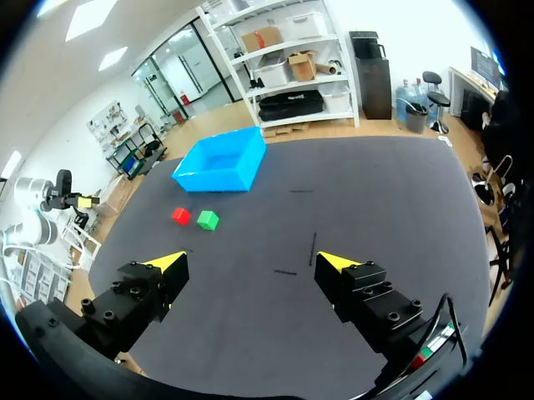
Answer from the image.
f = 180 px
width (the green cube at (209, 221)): 4 cm
